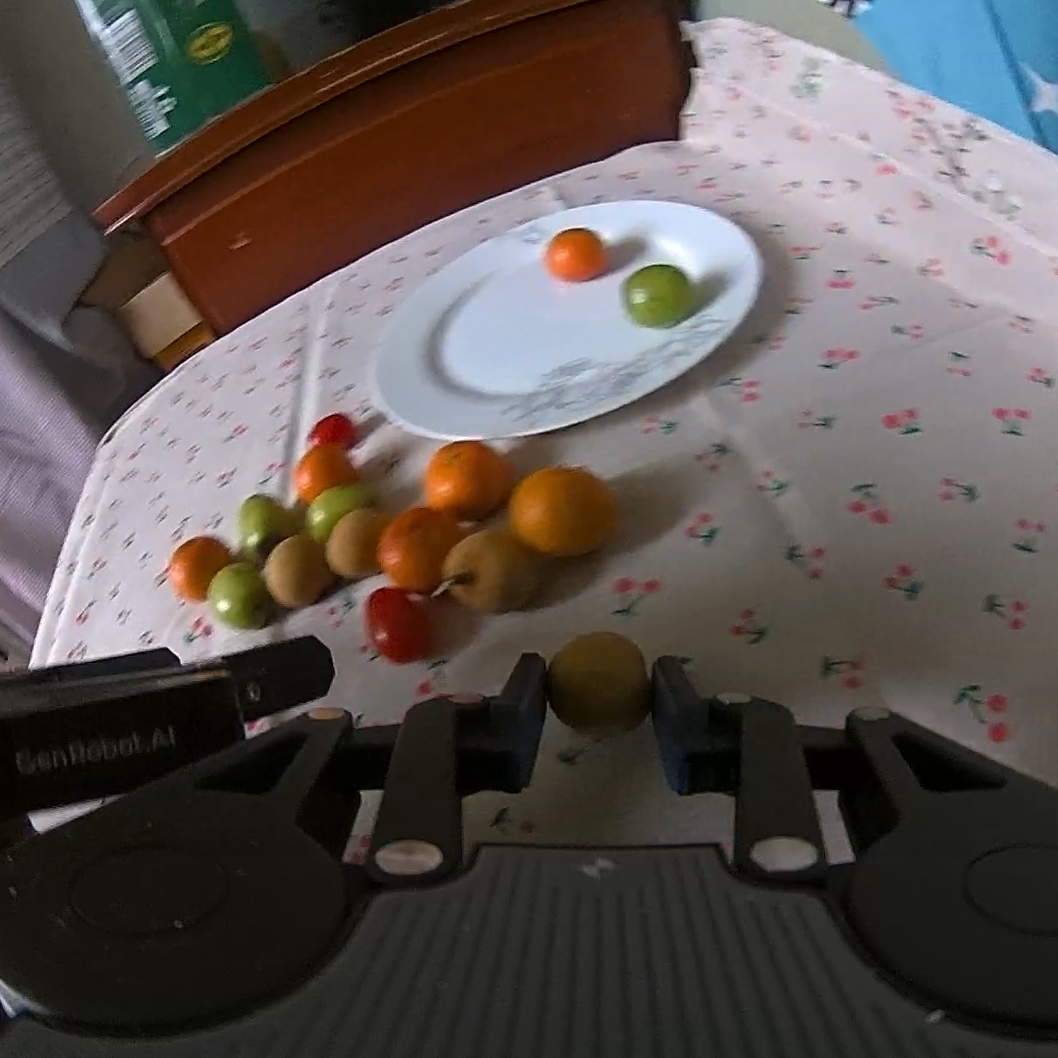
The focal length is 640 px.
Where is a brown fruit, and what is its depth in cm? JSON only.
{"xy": [600, 684], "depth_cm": 13.3}
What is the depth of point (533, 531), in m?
0.202
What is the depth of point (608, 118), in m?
0.421
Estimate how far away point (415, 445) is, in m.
0.285
